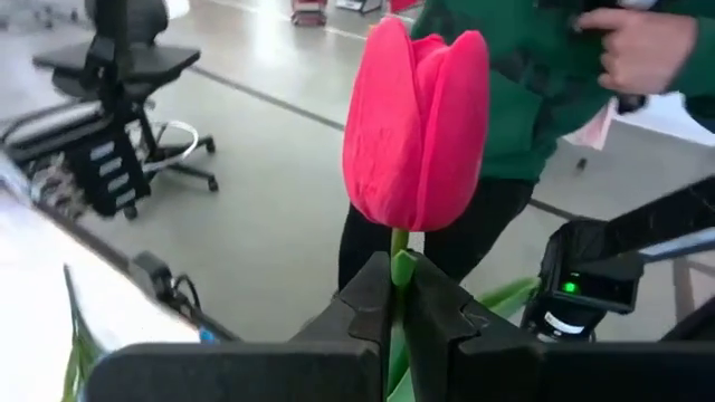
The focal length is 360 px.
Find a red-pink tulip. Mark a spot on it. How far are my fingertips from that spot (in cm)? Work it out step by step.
Where the fingertips would meet: pixel (394, 267), depth ~ 11.0 cm
Red-pink tulip: pixel (416, 130), depth ~ 7.9 cm
Forward = object depth - fingertip depth = 7.9 - 11.0 = -3.1 cm
Right of the fingertips ~ 0.2 cm
Down from the fingertips ~ -3.5 cm
Straight-line distance = sqrt(forward**2 + right**2 + down**2) = sqrt((-3.1)**2 + 0.2**2 + (-3.5)**2) = 4.7 cm
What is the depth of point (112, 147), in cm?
76.4
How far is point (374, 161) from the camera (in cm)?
8.6
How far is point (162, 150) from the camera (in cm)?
206.7
